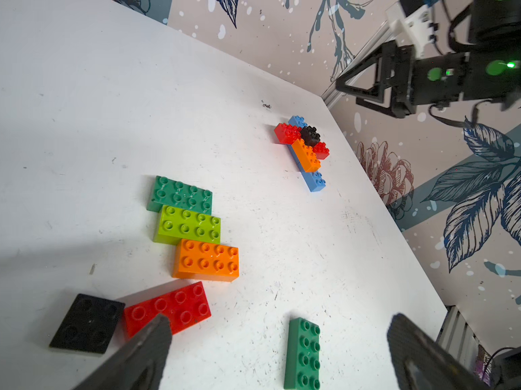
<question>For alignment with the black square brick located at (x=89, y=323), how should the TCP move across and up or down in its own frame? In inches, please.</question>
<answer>left 5.1 inches; down 2.2 inches</answer>
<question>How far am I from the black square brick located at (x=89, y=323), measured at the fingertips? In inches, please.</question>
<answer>5.8 inches</answer>
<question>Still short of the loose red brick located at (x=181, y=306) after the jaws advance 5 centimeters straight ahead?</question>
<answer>yep</answer>
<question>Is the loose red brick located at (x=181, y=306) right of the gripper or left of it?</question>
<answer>left</answer>
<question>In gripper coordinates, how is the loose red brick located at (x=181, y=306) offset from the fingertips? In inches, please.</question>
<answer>left 3.3 inches; down 3.2 inches; forward 2.9 inches</answer>
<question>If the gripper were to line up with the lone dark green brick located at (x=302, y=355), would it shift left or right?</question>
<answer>right</answer>
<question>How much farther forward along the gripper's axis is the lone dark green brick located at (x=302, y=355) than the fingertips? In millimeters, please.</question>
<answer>82 millimeters</answer>
